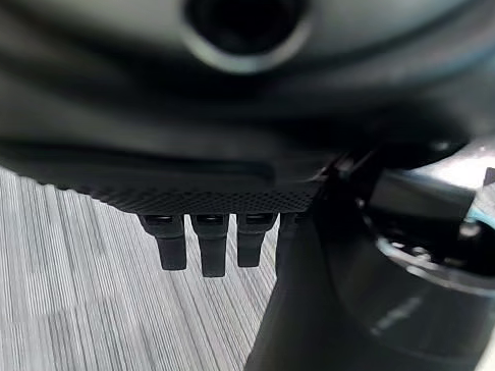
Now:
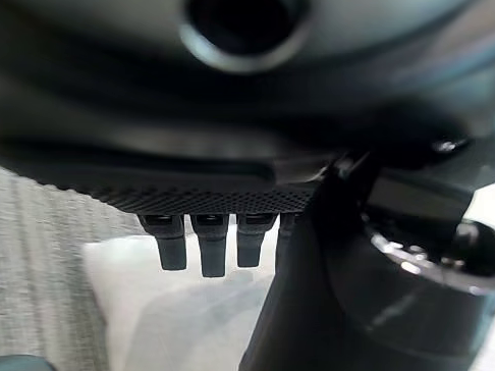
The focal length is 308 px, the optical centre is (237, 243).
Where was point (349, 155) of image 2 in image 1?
on the gripper
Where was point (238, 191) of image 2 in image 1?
on the gripper
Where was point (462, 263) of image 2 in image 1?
on the gripper
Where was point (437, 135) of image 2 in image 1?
on the gripper
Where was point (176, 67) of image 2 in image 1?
on the gripper
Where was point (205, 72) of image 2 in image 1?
on the gripper
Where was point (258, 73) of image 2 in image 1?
on the gripper
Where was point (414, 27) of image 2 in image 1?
on the gripper
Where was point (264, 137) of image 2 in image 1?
on the gripper
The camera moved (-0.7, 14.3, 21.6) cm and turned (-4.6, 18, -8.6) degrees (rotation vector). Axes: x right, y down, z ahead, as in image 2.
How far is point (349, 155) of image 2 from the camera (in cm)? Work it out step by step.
In image 1: it moves with the camera, so can't triangulate
Depth by eye ≈ 6.1 cm
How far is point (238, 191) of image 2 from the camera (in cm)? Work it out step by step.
In image 1: it moves with the camera, so can't triangulate
Depth by eye ≈ 7.8 cm
